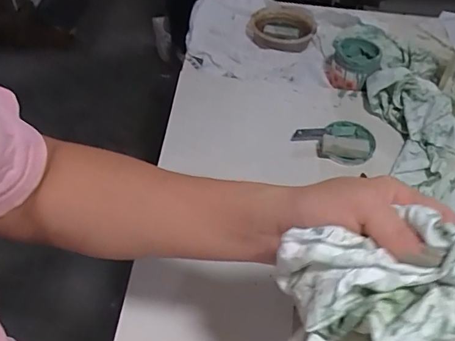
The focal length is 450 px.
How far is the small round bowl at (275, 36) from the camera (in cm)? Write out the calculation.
Edge pixels: (247, 22), (315, 33)
Real size ≈ 13.6 cm
Apparent size = √((315 − 247)² + (33 − 22)²) = 69 px
Depth = focal length × real size / apparent size = 450 × 13.6 / 69 = 88.7 cm
